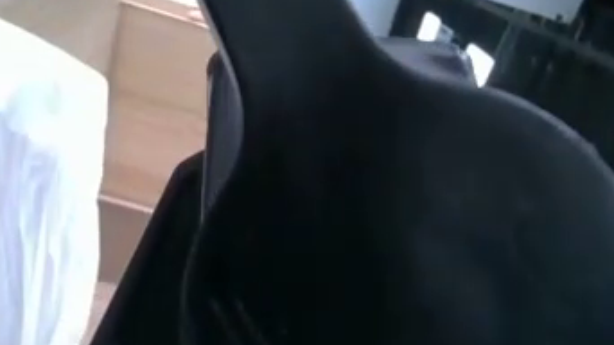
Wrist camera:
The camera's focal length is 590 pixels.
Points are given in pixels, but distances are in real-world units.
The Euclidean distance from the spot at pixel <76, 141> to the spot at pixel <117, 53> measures 427 millimetres.
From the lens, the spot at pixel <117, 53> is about 802 millimetres away.
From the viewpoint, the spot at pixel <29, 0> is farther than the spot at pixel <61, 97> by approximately 93 millimetres.
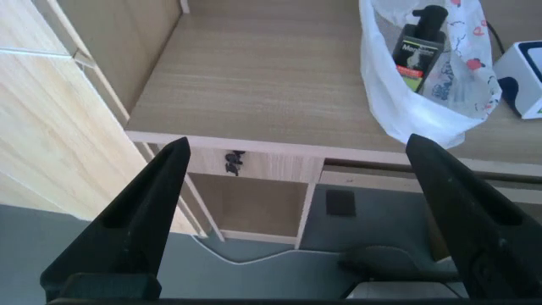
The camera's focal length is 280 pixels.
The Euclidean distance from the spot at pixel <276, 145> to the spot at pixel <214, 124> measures 104 millimetres.
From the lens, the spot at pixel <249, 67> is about 521 millimetres away.
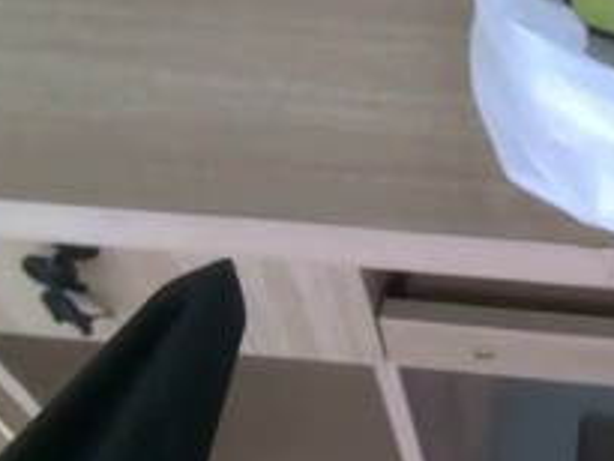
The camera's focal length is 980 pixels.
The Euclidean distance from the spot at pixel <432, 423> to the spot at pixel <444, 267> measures 308 millimetres.
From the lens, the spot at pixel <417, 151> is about 475 millimetres away.
